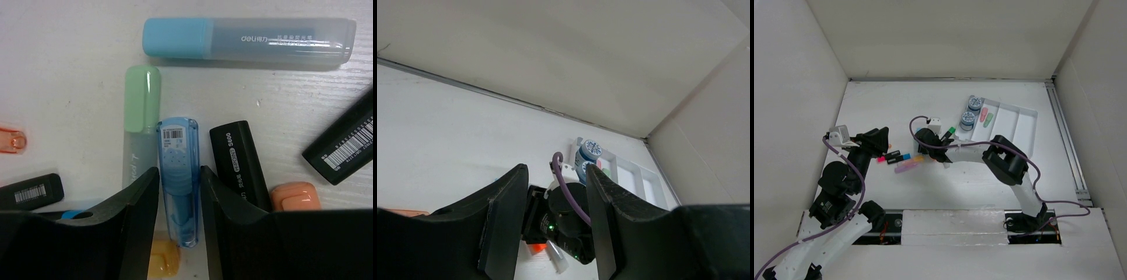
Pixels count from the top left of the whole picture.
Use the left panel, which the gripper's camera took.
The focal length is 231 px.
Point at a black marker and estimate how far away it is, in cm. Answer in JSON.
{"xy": [239, 163], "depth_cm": 13.2}
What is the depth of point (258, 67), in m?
0.139
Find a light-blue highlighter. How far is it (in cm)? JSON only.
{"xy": [247, 39], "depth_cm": 12.6}
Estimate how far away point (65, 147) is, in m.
0.189
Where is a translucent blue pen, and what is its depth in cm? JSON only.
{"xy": [177, 192], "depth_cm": 14.0}
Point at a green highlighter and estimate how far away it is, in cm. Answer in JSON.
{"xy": [140, 125], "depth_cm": 14.7}
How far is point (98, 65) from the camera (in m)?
0.176
